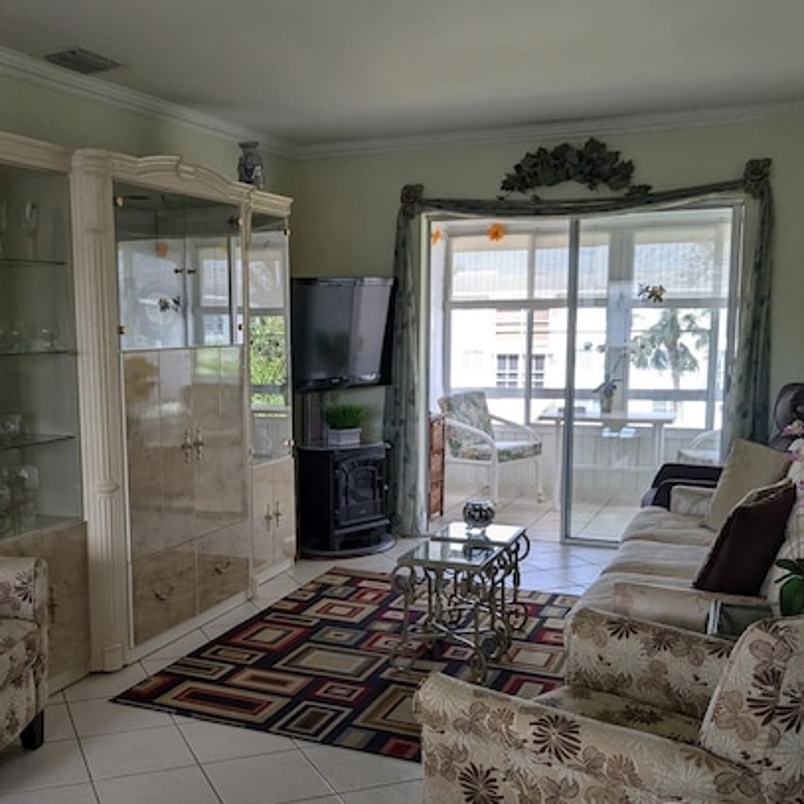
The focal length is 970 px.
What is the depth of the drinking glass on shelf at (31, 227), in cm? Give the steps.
Opposite edges: (31, 201), (30, 258)
Real size ≈ 23.2 cm
Apparent size = √((31 − 30)² + (258 − 201)²) = 57 px
Distance = focal length × real size ÷ apparent size = 970 × 23.2 ÷ 57 = 394.8 cm
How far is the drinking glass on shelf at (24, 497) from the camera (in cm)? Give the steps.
Opposite edges: (24, 464), (24, 529)
Real size ≈ 27.0 cm
Apparent size = 529 − 464 = 65 px
Distance = focal length × real size ÷ apparent size = 970 × 27.0 ÷ 65 = 402.9 cm
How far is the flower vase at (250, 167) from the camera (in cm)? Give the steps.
Opposite edges: (251, 140), (251, 186)
Real size ≈ 25.8 cm
Apparent size = 186 − 140 = 46 px
Distance = focal length × real size ÷ apparent size = 970 × 25.8 ÷ 46 = 544.0 cm
